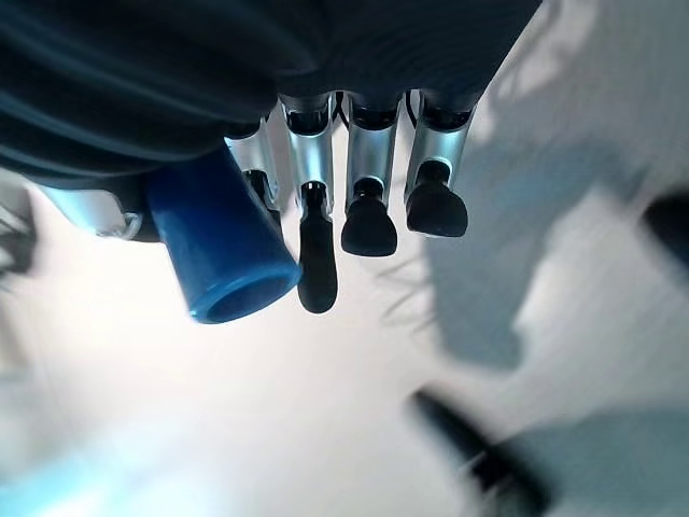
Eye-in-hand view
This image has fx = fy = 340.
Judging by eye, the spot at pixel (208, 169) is 0.07 m from the camera.
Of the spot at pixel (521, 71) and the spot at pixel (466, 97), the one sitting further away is the spot at pixel (521, 71).
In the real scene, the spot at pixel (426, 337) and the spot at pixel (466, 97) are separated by 0.41 m, point to point.
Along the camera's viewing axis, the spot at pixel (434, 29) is 0.07 m out.
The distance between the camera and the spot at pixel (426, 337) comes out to 0.47 m.
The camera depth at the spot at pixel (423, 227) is 0.12 m.
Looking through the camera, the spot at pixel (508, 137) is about 0.36 m away.
